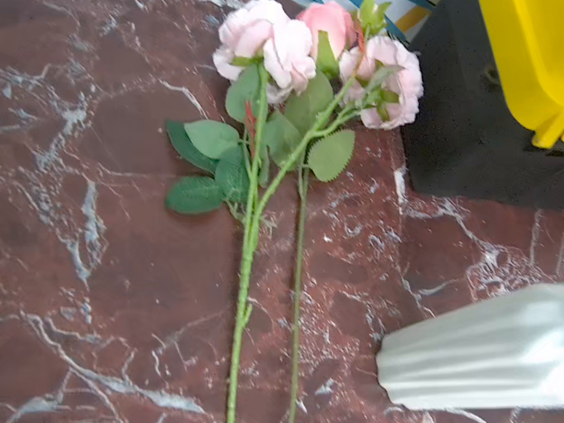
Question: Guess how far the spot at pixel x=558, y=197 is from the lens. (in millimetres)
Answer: Looks like 411mm.

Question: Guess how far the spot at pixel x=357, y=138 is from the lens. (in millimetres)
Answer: Looks like 392mm.

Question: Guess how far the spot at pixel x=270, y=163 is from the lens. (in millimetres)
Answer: Looks like 336mm.

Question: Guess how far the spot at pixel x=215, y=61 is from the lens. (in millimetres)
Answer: Looks like 336mm.

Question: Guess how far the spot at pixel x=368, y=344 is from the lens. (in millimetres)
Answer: Looks like 310mm.

